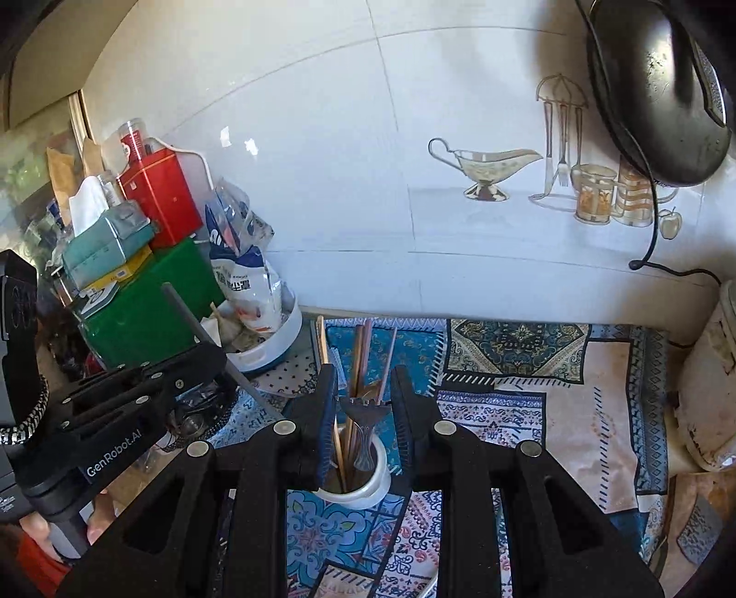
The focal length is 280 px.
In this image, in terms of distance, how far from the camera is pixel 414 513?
0.896 feet

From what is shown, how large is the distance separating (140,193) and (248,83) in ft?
0.97

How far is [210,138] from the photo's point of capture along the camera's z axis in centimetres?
37.1

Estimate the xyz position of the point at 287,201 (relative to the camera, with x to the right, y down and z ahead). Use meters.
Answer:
(-0.112, -0.160, 0.411)

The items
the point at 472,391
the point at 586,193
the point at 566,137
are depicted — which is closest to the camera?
the point at 566,137

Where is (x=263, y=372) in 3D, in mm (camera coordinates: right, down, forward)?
(-167, 120, 465)

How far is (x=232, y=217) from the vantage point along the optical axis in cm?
33.7

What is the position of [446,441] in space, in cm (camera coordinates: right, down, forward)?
(2.4, 3.9, 7.0)

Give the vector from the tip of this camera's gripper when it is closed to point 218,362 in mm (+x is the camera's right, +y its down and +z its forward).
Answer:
(-86, -1, 24)

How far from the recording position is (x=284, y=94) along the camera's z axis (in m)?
0.29

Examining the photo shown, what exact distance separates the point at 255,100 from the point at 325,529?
58.6 centimetres

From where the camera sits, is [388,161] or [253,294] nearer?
[388,161]

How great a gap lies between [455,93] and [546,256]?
0.23 meters

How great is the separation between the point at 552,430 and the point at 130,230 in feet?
2.46

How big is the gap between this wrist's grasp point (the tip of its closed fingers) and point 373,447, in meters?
0.18

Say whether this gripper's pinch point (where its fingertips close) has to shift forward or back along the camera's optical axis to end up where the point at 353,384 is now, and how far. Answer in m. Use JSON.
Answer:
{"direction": "forward", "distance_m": 0.154}

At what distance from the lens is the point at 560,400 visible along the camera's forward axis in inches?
12.91

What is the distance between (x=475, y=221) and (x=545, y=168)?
0.12 meters

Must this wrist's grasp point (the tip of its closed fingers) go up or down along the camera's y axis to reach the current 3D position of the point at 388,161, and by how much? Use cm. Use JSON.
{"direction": "up", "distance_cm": 21.3}

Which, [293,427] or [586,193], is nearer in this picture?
[293,427]

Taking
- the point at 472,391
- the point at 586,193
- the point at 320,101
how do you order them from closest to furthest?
the point at 586,193
the point at 320,101
the point at 472,391

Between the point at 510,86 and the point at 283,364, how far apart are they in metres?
0.54

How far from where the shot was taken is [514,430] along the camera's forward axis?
32.3cm

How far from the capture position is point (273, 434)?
0.245 ft

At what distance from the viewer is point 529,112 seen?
212mm

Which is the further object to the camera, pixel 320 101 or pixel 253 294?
pixel 253 294

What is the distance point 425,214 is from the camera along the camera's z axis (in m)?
0.35
